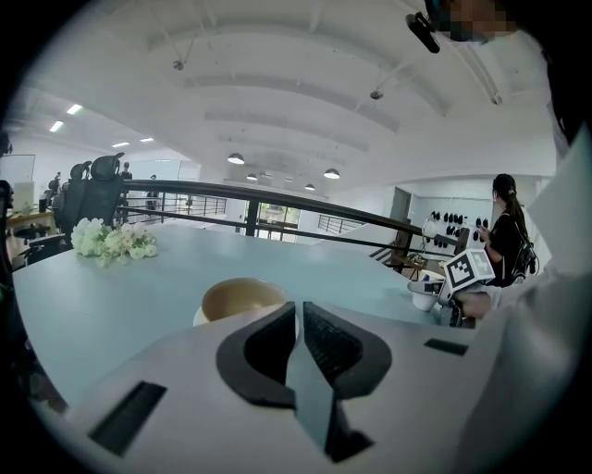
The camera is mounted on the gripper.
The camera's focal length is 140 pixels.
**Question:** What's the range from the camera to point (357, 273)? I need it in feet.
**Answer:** 1.6 ft

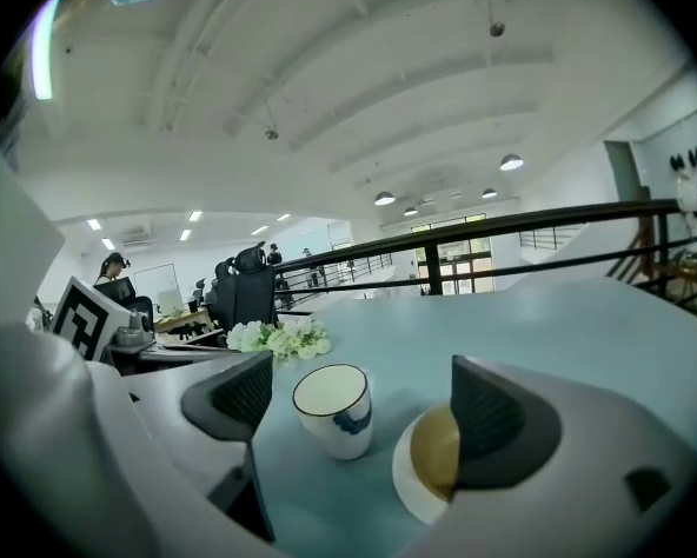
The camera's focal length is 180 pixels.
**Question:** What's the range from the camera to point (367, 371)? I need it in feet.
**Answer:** 1.0 ft

